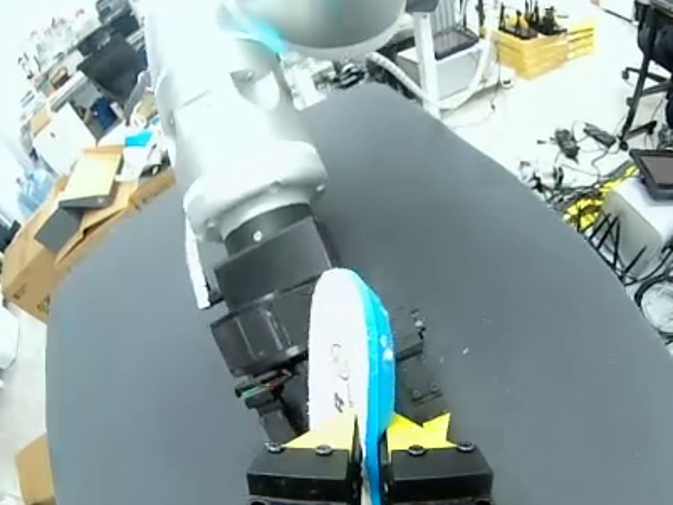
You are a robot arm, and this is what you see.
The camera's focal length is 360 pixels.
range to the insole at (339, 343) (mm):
133
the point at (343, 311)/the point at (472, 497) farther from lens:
point at (343, 311)
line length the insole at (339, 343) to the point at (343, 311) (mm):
13
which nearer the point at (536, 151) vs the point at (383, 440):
point at (383, 440)
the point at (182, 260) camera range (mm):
411
